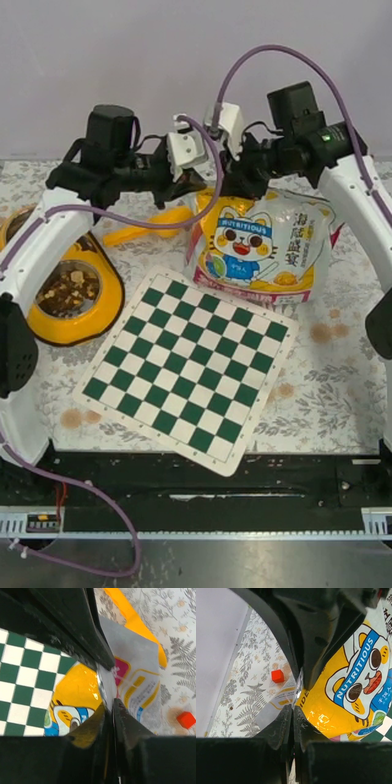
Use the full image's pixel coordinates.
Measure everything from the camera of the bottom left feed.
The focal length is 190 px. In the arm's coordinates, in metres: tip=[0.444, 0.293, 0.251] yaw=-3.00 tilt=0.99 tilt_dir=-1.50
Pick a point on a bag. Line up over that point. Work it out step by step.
Bag: at (78, 690)
Spot straight below the gripper: (112, 702)
Offset right in the picture: about -0.029 m
Offset up in the picture: about 0.012 m
Picture right, in the arm's axes = (cos(yaw), sin(yaw)) = (cos(-3.00), sin(-3.00)) = (-0.990, -0.141)
Picture up, in the arm's axes = (-sin(yaw), cos(yaw)) = (0.141, -0.990)
Move = offset right * picture right + offset up * picture up = -0.029 * (-0.990, -0.141) + 0.012 * (0.141, -0.990) = (0.030, -0.008) m
New position = tip + move = (0.444, 0.293) + (0.030, -0.008) = (0.474, 0.285) m
Length of the move = sqrt(0.030^2 + (-0.008)^2) = 0.031 m
Already lined up (within 0.02 m)? 0.031 >= 0.02, so no
